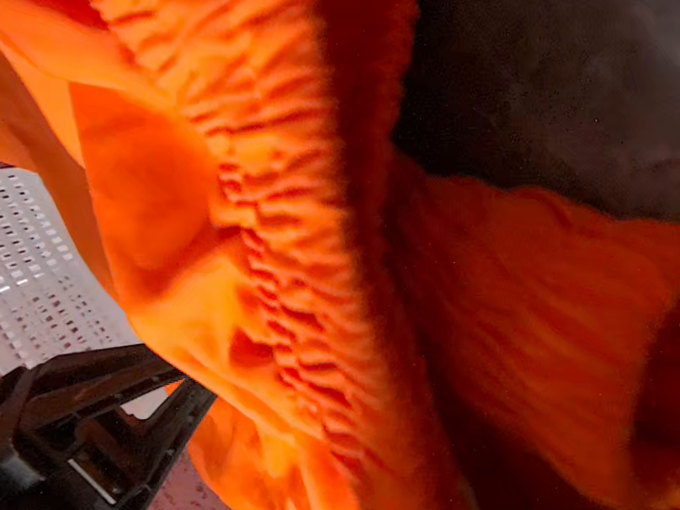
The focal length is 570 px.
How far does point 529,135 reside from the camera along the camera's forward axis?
2.89 inches

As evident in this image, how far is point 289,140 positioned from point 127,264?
3.11 inches

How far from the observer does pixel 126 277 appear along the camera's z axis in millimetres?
141

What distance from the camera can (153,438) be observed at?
0.988 ft

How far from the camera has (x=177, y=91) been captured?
0.083 m

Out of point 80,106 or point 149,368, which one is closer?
point 80,106

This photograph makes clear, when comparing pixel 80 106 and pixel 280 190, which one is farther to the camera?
pixel 80 106

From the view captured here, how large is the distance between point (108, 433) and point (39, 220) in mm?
443

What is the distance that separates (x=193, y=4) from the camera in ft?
0.241

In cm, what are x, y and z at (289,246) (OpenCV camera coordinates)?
(-0.6, -0.1, 7.9)

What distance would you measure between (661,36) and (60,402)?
283mm

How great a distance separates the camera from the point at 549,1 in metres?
0.059

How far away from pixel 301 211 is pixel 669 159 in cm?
4.5

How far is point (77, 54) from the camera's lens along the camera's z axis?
0.109 meters

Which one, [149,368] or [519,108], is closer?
[519,108]

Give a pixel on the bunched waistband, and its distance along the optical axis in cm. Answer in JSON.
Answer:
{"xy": [229, 135], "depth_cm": 7.9}

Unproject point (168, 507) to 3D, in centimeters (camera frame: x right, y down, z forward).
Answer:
(-20.6, 30.5, 83.1)

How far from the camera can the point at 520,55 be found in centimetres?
6.7
